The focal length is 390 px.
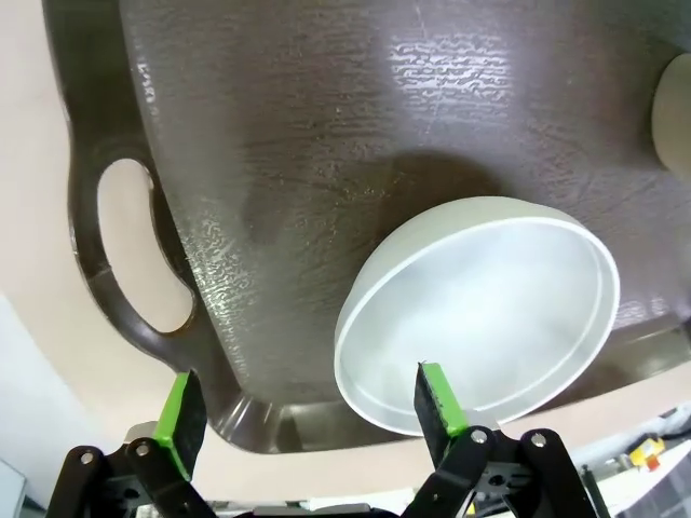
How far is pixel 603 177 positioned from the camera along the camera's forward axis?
0.153 m

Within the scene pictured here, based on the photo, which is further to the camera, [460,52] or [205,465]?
[205,465]

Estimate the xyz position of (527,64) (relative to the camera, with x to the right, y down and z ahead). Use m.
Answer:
(0.074, -0.079, 0.125)

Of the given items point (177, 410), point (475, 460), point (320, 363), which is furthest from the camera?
point (320, 363)

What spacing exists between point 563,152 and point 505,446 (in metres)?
0.123

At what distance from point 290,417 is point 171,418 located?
0.133m

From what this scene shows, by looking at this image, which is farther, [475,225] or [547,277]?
[547,277]

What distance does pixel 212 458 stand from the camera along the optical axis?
28.2 cm

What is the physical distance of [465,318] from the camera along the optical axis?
0.178m

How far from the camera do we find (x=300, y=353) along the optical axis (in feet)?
0.675

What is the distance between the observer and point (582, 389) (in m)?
0.221

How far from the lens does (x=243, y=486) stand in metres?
0.314

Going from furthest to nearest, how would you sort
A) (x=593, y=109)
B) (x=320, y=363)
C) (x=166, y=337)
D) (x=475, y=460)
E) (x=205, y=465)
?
(x=205, y=465)
(x=320, y=363)
(x=166, y=337)
(x=593, y=109)
(x=475, y=460)

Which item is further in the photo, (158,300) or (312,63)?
(158,300)

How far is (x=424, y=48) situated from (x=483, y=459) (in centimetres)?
13.4

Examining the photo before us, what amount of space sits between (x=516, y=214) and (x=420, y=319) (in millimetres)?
82

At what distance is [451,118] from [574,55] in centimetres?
6.2

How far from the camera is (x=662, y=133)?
5.38 inches

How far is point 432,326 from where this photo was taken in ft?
0.589

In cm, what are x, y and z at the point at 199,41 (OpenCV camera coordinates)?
(-4.9, -8.0, 11.8)

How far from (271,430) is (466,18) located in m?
0.238

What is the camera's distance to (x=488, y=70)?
0.128m

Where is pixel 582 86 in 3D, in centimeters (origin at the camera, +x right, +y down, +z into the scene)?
(10.3, -7.5, 12.9)
